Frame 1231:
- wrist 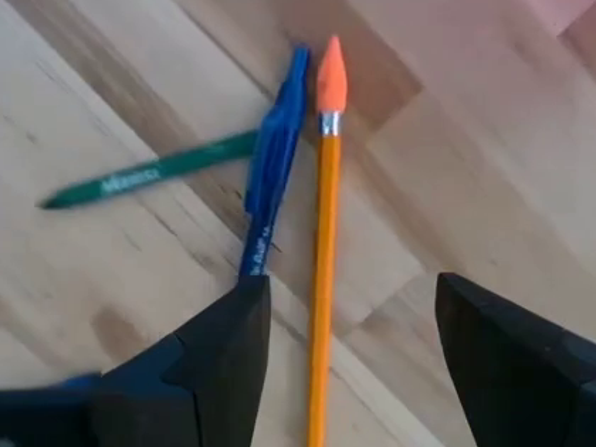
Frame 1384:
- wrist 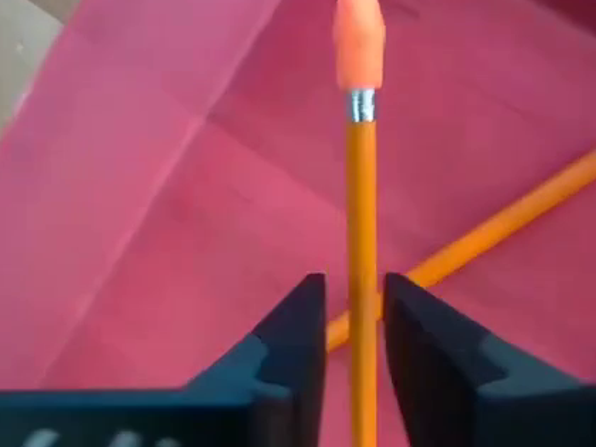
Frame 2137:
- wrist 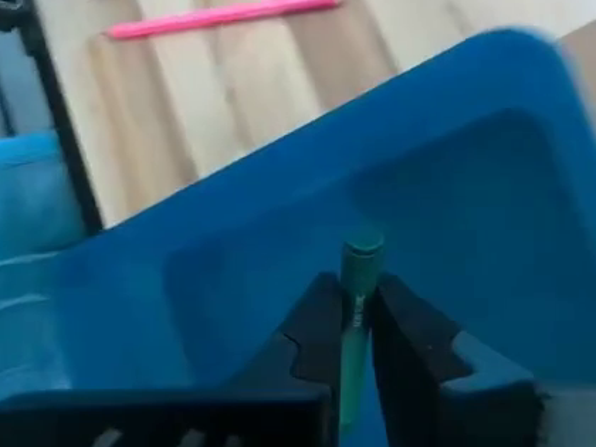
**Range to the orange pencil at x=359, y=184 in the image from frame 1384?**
~94 millimeters

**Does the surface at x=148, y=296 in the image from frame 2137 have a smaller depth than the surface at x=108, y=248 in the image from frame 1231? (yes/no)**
no

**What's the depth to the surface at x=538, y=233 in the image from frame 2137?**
~179 millimeters

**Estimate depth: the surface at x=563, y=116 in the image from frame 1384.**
~145 millimeters

